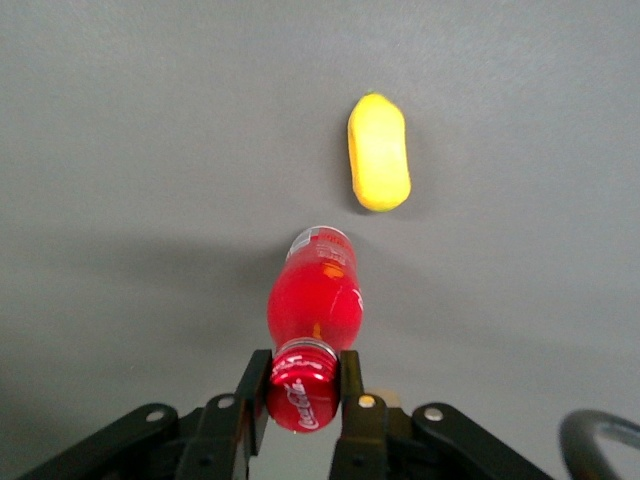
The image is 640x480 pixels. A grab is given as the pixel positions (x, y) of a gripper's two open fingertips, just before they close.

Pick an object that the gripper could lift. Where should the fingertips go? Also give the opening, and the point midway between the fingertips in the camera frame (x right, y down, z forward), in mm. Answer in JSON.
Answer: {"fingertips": [[335, 157], [413, 147]], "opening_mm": 61, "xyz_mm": [39, -69, 301]}

